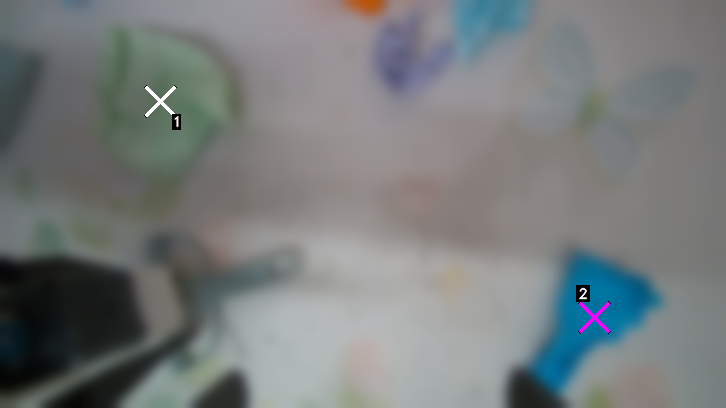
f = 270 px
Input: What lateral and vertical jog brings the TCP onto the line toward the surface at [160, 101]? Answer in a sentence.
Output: I'd say 0.171 metres to the left and 0.077 metres up.
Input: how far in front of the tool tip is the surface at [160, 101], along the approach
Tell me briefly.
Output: 0.178 metres along the approach axis.
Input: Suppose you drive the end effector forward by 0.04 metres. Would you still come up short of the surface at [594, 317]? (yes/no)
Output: yes
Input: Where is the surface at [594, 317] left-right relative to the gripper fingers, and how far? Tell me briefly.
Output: Close to 0.146 metres to the right.
